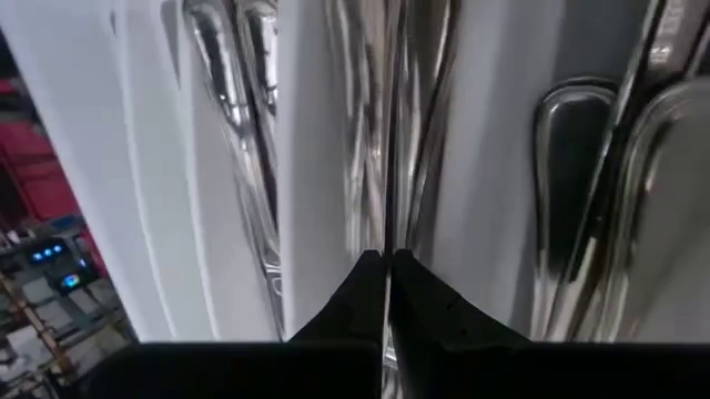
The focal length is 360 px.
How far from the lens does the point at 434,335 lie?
0.203 feet

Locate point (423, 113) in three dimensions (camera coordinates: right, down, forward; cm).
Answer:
(1.9, -2.5, 10.2)

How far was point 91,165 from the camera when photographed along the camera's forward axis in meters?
0.235

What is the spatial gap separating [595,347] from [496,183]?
6.7cm

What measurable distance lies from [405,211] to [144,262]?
8.80 inches

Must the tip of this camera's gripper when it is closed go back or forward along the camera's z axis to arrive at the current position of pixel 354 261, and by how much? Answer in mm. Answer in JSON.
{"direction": "forward", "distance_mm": 28}

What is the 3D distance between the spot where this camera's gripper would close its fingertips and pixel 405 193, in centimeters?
2.3

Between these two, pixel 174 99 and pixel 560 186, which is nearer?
pixel 560 186

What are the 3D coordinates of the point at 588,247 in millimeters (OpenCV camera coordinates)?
(58, 11, 90)

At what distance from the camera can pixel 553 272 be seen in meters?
0.097

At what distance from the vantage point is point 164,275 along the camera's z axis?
229 mm

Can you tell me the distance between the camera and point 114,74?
210mm

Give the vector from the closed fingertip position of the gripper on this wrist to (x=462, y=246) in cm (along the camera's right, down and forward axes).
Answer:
(2.2, -0.6, 0.1)

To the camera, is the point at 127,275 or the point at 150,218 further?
the point at 127,275

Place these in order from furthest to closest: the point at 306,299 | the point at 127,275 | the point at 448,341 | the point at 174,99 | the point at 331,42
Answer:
the point at 127,275
the point at 174,99
the point at 306,299
the point at 331,42
the point at 448,341

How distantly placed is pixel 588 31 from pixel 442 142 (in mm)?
41

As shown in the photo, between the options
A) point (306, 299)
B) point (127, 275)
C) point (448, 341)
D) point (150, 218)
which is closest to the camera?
point (448, 341)

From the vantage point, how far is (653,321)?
0.088 metres

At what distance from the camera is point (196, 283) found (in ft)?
0.757

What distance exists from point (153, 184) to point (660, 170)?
22.4 cm

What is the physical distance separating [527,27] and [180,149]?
18.0 centimetres

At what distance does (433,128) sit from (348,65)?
0.033 meters

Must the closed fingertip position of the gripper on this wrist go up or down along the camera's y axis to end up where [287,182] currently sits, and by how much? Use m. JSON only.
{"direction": "up", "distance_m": 0.026}

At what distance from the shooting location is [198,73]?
0.151m

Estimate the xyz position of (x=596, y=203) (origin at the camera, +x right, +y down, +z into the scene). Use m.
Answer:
(0.057, 0.000, 0.085)

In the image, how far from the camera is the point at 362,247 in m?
0.136
